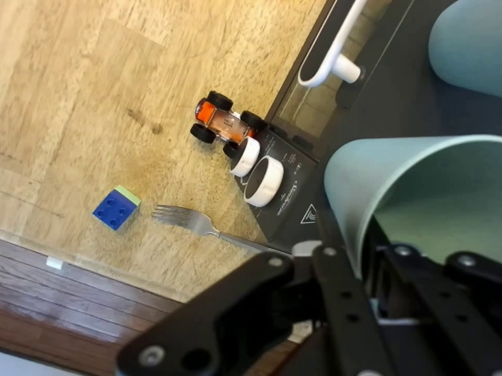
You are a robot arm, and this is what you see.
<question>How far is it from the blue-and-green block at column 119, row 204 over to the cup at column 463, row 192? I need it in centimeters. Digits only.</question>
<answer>35</answer>
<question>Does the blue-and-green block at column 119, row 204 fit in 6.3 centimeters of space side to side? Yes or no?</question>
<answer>Yes.</answer>
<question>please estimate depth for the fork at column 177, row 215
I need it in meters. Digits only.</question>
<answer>0.47</answer>
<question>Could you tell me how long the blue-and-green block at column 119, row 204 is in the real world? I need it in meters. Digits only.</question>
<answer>0.05</answer>
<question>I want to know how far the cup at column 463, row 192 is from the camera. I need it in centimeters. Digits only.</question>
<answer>20</answer>
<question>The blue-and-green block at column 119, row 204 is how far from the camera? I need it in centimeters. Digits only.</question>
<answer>42</answer>
